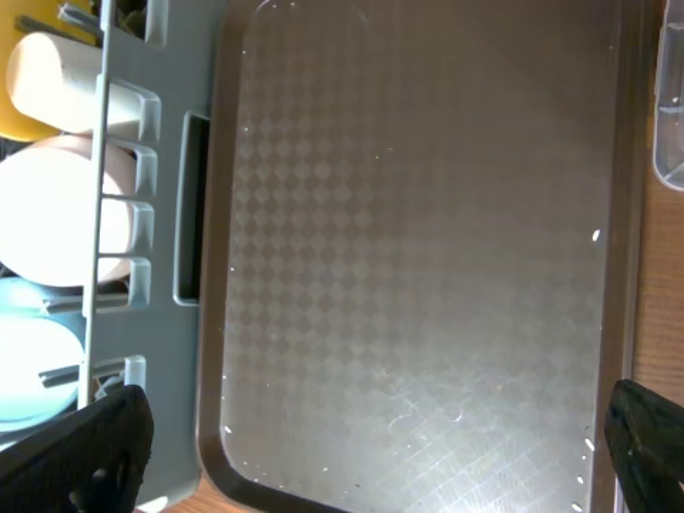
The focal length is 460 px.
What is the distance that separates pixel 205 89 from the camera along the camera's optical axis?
0.37 m

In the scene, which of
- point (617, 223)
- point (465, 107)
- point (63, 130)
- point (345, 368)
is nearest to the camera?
point (617, 223)

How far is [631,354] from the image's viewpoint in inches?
9.72

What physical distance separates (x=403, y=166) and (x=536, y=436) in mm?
189

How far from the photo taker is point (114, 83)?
1.024ft

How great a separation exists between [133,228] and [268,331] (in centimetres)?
12.2

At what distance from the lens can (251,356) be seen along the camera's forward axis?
1.202 ft

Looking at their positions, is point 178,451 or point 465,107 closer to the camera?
point 465,107

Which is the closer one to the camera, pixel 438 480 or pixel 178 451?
pixel 438 480

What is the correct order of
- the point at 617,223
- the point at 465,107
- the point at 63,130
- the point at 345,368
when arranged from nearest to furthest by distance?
the point at 617,223 → the point at 465,107 → the point at 345,368 → the point at 63,130

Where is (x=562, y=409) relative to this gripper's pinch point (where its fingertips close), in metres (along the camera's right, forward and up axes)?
(0.124, 0.168, -0.055)

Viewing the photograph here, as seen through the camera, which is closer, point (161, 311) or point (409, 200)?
point (409, 200)

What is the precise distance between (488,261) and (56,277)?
0.29 m

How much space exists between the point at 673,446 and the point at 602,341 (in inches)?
8.12

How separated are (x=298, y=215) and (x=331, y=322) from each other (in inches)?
3.28

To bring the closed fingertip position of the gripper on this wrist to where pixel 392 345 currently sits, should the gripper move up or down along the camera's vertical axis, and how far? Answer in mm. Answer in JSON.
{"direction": "down", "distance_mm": 26}

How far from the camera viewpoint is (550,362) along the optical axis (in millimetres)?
266

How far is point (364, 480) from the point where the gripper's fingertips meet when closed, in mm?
257

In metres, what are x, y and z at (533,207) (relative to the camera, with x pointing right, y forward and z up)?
(0.116, 0.272, 0.030)

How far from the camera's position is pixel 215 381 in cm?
37.8

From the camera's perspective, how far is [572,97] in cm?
26.3

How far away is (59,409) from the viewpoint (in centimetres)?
35.6

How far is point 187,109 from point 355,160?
0.14 metres

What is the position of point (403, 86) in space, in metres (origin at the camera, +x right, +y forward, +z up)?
(0.043, 0.312, 0.116)

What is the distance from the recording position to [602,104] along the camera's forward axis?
0.839 ft

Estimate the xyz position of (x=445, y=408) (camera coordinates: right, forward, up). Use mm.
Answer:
(67, 295, -98)

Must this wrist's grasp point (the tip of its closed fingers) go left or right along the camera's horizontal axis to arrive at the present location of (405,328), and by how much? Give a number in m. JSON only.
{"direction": "right", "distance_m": 0.038}
